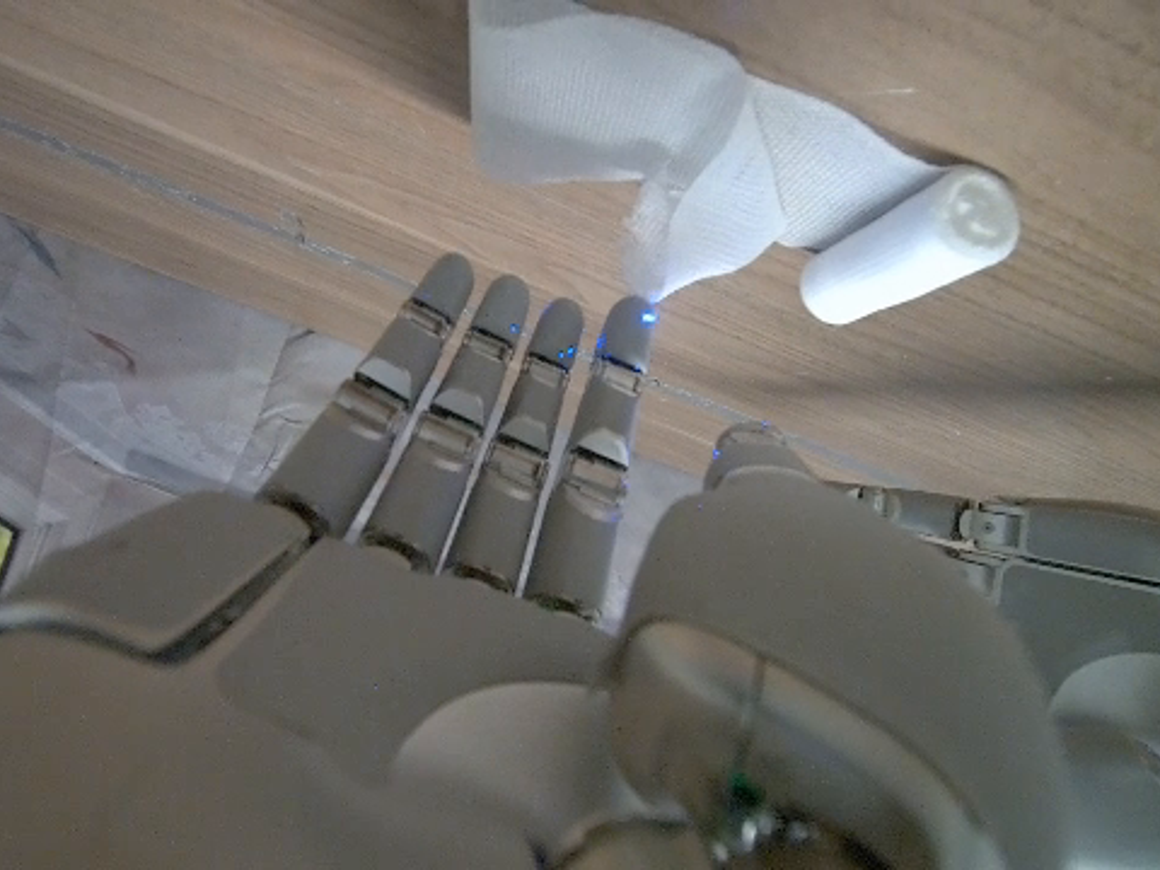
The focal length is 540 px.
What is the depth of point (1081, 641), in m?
0.20
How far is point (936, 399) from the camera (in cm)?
27.6
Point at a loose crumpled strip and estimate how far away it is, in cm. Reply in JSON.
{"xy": [598, 109], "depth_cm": 15.7}
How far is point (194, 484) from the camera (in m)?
0.56
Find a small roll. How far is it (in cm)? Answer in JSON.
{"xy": [907, 242], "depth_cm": 14.7}
